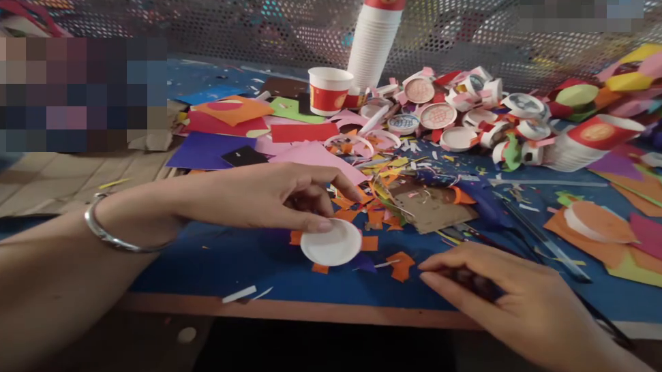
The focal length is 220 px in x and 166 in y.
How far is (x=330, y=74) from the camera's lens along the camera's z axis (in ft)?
1.098

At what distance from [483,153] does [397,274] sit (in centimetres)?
30.5

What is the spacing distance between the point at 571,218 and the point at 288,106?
467mm

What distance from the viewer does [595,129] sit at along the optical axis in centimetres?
30.7

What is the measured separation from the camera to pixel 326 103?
352 mm

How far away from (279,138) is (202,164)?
0.391ft

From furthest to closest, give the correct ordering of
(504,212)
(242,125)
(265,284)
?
(242,125) > (504,212) > (265,284)

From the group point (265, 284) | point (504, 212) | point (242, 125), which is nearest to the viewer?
point (265, 284)

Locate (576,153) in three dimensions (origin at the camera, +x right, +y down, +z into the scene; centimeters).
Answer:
(37.0, -6.5, 33.3)

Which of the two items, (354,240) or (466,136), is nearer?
(354,240)

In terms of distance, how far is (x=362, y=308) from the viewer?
0.197 meters

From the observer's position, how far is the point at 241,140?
0.994 ft

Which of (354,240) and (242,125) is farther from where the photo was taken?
(242,125)

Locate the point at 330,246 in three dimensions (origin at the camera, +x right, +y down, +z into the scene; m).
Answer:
(0.000, 0.071, 0.198)

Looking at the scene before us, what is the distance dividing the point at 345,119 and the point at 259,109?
0.474 ft

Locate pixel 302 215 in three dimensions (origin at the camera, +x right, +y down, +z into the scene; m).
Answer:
(-0.023, 0.031, 0.175)

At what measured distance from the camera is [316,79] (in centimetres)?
32.9

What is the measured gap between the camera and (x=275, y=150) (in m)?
0.310

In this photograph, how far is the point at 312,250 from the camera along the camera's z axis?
0.198 m

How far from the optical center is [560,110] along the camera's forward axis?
46.6cm

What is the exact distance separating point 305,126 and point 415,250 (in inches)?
11.06

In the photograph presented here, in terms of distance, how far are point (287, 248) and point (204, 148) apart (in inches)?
7.78
